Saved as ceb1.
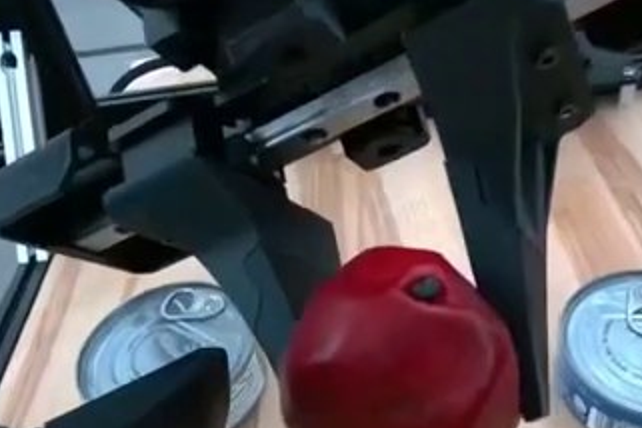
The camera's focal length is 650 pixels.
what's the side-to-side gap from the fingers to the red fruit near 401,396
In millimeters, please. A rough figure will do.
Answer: 11 mm to the left
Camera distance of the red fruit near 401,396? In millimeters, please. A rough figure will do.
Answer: approximately 101 mm
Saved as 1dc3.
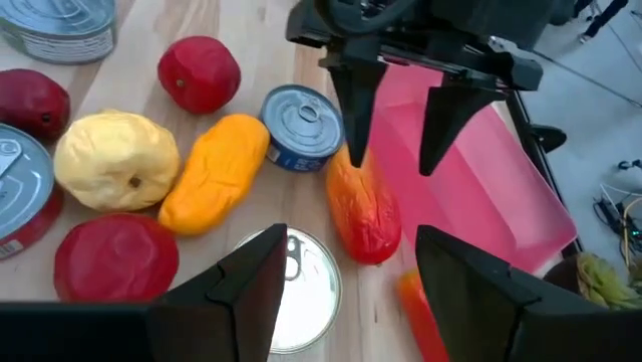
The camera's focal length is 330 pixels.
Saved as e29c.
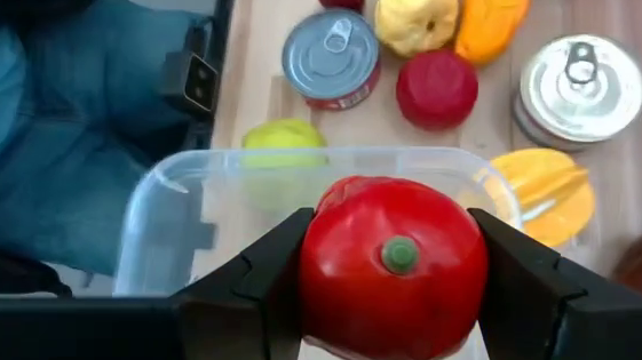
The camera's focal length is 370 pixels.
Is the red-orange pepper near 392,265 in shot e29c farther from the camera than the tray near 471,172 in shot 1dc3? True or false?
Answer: false
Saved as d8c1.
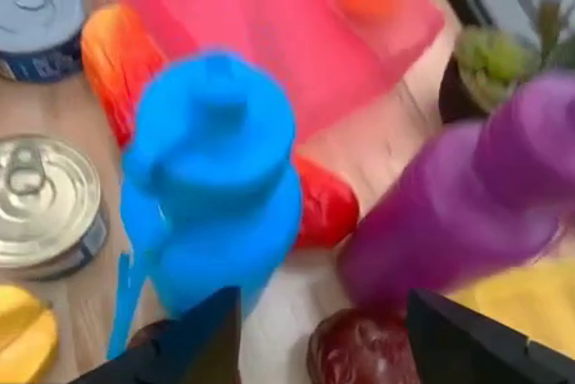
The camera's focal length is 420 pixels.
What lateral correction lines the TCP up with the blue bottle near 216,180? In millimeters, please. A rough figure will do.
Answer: 30 mm to the left
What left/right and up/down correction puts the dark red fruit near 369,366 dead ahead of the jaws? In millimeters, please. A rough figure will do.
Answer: 32 mm to the right and 86 mm down
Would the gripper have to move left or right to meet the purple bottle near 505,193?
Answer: right
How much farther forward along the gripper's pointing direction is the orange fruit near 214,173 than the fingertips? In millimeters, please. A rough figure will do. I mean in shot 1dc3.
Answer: approximately 127 mm
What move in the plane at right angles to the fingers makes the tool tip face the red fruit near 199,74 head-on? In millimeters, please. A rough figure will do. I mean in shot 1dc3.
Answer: 111 mm to the left and 45 mm up
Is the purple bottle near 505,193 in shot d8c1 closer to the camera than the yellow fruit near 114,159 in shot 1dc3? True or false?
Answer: true
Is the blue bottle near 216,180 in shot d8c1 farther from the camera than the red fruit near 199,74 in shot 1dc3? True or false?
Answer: false
